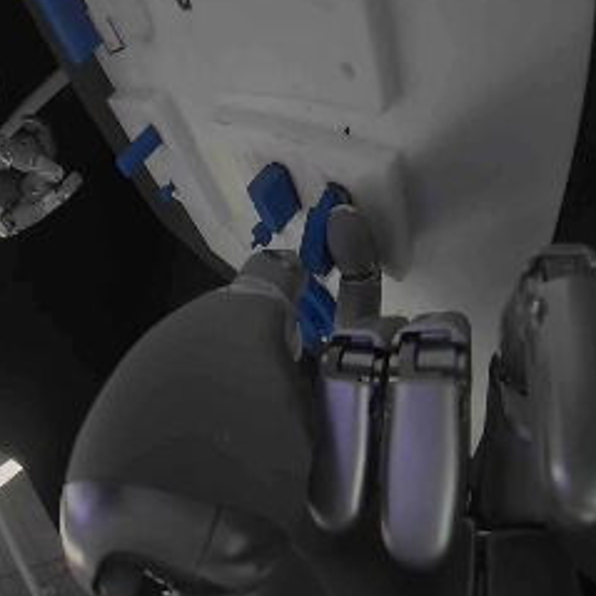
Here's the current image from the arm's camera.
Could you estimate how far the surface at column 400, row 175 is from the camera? 0.107 meters
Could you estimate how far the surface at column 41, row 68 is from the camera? 1.003 meters
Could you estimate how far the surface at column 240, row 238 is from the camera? 0.313 meters
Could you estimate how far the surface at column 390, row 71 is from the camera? 0.081 meters
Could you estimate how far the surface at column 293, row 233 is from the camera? 0.211 meters
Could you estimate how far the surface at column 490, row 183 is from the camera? 0.084 meters
